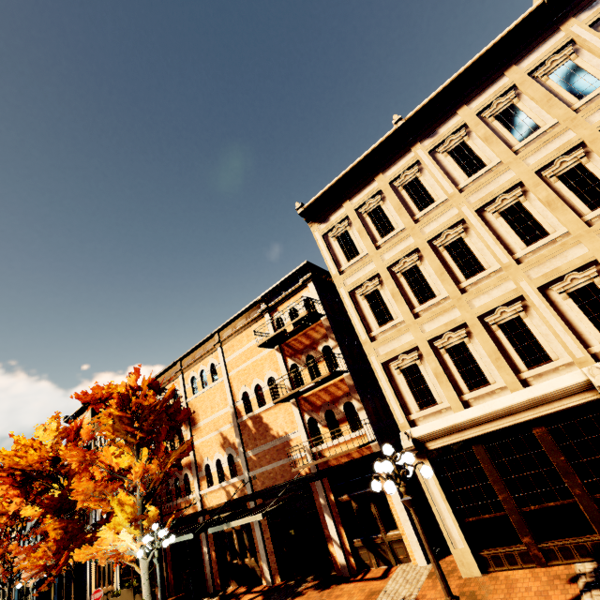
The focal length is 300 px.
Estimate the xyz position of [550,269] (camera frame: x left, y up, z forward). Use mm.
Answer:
(-6844, 832, 8188)

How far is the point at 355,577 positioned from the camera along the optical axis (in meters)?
10.4

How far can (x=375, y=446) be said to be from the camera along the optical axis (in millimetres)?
10992

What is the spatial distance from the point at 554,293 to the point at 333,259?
728 cm

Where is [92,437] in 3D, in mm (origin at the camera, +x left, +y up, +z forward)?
(12946, -8563, 18703)

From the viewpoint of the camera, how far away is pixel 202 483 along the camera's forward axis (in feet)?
53.6

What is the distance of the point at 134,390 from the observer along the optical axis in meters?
12.7

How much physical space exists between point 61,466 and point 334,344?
16.6 meters

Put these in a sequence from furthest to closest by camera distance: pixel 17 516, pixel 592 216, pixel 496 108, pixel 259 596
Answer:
1. pixel 17 516
2. pixel 259 596
3. pixel 496 108
4. pixel 592 216

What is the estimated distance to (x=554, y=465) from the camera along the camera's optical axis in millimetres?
7508

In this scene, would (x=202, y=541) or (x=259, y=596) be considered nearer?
(x=259, y=596)

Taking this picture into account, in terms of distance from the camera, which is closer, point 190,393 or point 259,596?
point 259,596

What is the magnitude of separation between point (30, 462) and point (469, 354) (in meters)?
21.7

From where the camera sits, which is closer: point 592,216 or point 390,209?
point 592,216

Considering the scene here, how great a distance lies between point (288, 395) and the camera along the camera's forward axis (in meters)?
12.2

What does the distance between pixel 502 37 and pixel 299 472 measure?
17285 mm

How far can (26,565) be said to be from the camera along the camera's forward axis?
47.8 ft

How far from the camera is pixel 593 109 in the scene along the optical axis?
8250 mm

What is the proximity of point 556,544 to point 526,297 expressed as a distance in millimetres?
6042

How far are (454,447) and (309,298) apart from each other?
7.37 metres

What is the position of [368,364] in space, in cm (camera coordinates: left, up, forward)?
(-340, -316, 1478)

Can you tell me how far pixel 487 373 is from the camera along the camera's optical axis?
870 cm

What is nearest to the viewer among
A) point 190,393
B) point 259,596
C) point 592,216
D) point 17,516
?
point 592,216
